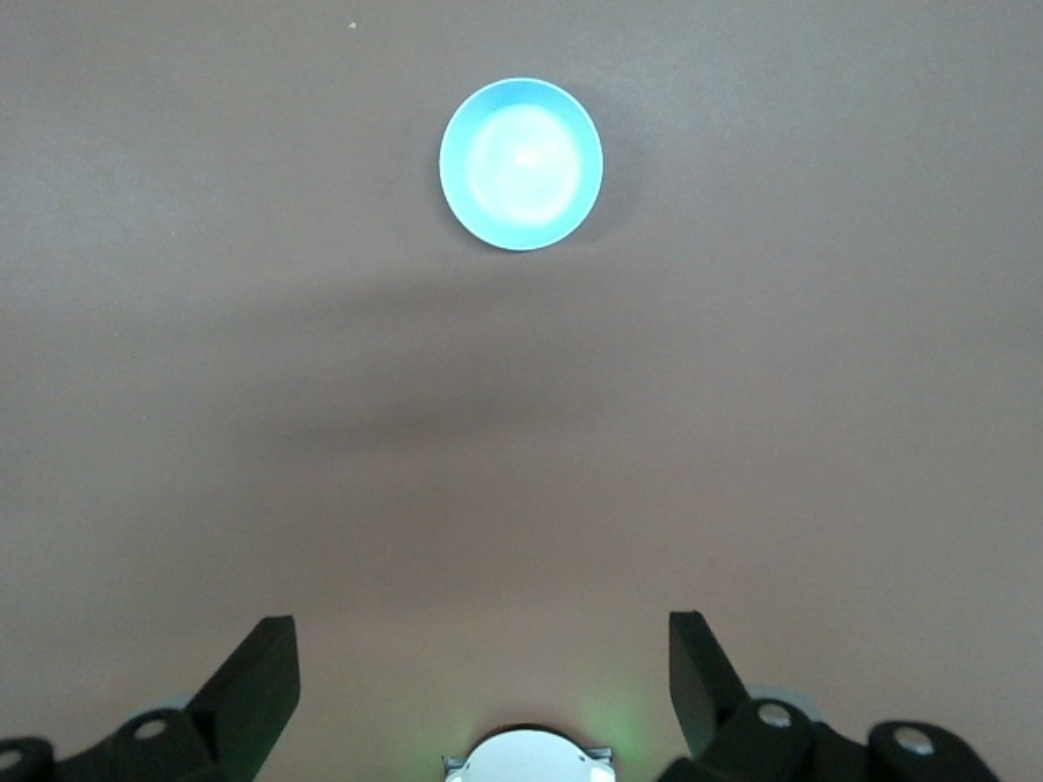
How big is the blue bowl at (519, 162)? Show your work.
Physical span: about 12.3 cm
Edges: (521, 79), (521, 250)
Span in pixels = 250 - 79 = 171 px
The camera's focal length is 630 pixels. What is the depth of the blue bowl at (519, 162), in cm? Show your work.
Depth = focal length * physical span / span in pixels = 630 * 12.3 / 171 = 45.3 cm
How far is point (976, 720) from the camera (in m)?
0.650
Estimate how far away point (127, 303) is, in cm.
55.1
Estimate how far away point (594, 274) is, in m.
0.527
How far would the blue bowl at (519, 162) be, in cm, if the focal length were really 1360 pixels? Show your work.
Depth = focal length * physical span / span in pixels = 1360 * 12.3 / 171 = 97.8 cm
